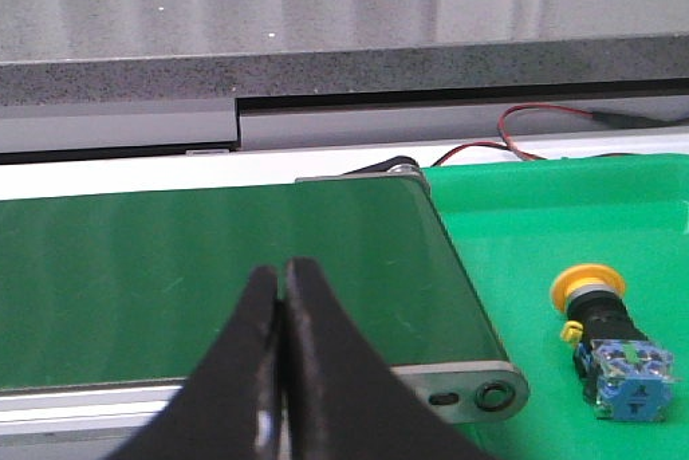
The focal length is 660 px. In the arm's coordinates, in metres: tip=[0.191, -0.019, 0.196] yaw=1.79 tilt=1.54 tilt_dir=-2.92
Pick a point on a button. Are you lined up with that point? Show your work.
Button: at (606, 342)
Spot straight below the gripper: below the picture
Offset right in the picture ≈ 0.142 m
Offset up in the picture ≈ 0.158 m
Picture right, in the arm's axes = (cos(yaw), sin(yaw)) = (cos(1.79), sin(1.79)) = (-0.217, 0.976)
Picture up, in the arm's axes = (-sin(yaw), cos(yaw)) = (-0.976, -0.217)
Move = offset right × picture right + offset up × picture up = 0.142 × (-0.217, 0.976) + 0.158 × (-0.976, -0.217) = (-0.185, 0.104) m
Target = tip + move = (0.191, -0.019) + (-0.185, 0.104) = (0.006, 0.085) m
Distance to move = √((-0.185)² + 0.104²) = 0.212 m
Lined up (within 0.02 m)? 0.212 ≥ 0.02, so no
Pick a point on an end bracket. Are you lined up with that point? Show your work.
End bracket: at (476, 394)
Spot straight below the gripper: below the picture
Offset right in the picture ≈ 0.066 m
Offset up in the picture ≈ 0.103 m
Picture right, in the arm's axes = (cos(yaw), sin(yaw)) = (cos(1.79), sin(1.79)) = (-0.217, 0.976)
Picture up, in the arm's axes = (-sin(yaw), cos(yaw)) = (-0.976, -0.217)
Move = offset right × picture right + offset up × picture up = 0.066 × (-0.217, 0.976) + 0.103 × (-0.976, -0.217) = (-0.115, 0.042) m
Target = tip + move = (0.191, -0.019) + (-0.115, 0.042) = (0.076, 0.023) m
Distance to move = √((-0.115)² + 0.042²) = 0.122 m
Lined up (within 0.02 m)? 0.122 ≥ 0.02, so no
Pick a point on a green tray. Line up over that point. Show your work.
Green tray: at (603, 216)
Spot straight below the gripper: below the picture
Offset right in the picture ≈ 0.212 m
Offset up in the picture ≈ 0.314 m
Picture right, in the arm's axes = (cos(yaw), sin(yaw)) = (cos(1.79), sin(1.79)) = (-0.217, 0.976)
Picture up, in the arm's axes = (-sin(yaw), cos(yaw)) = (-0.976, -0.217)
Move = offset right × picture right + offset up × picture up = 0.212 × (-0.217, 0.976) + 0.314 × (-0.976, -0.217) = (-0.352, 0.139) m
Target = tip + move = (0.191, -0.019) + (-0.352, 0.139) = (-0.161, 0.120) m
Distance to move = √((-0.352)² + 0.139²) = 0.378 m
Lined up already (within 0.02 m)? 0.378 ≥ 0.02, so no
